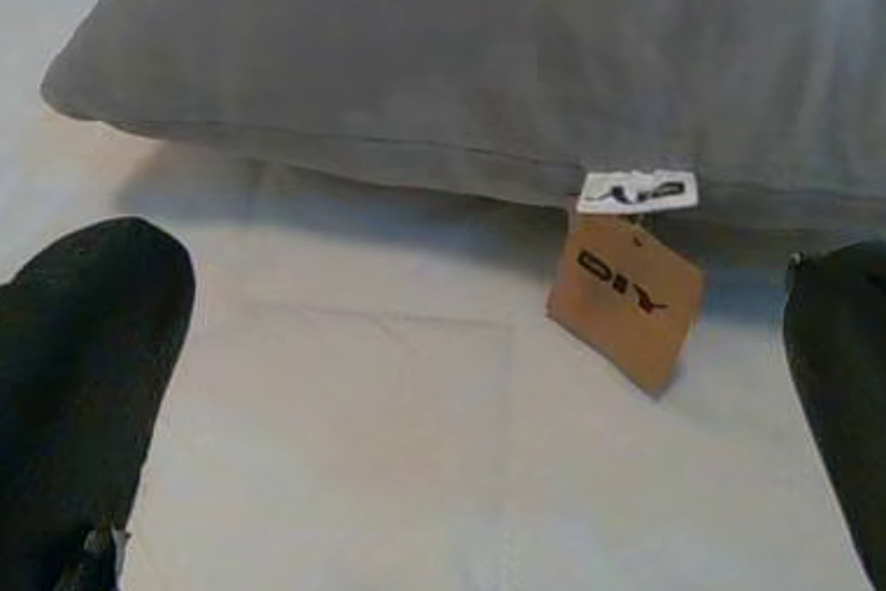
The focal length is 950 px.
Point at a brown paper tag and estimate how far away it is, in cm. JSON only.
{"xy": [624, 294], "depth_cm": 25.7}
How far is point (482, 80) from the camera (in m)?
0.24
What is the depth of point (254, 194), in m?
0.33
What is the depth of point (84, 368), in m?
0.07
